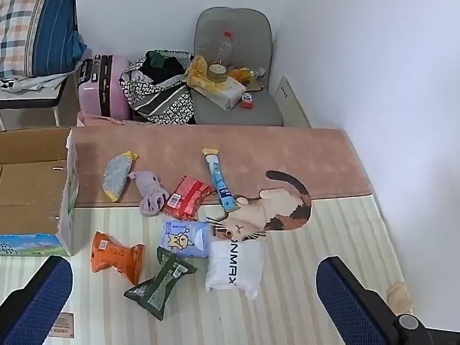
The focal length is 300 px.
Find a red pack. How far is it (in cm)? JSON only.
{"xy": [187, 197], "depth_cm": 65.9}
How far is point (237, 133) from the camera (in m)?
0.827
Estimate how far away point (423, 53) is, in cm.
52.6
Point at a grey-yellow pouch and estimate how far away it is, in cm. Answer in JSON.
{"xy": [116, 175], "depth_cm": 66.7}
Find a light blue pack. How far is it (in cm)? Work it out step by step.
Location: (186, 238)
Opposite edges: (161, 237), (208, 240)
Size in the image = √((208 − 161)² + (240 − 237)²) = 47 px
Physical size ≈ 9.9 cm
Distance from the camera = focal length × physical size / size in the image = 300 × 9.9 / 47 = 63.2 cm
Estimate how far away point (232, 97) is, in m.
1.293
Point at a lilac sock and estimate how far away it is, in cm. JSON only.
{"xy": [151, 192], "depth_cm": 63.4}
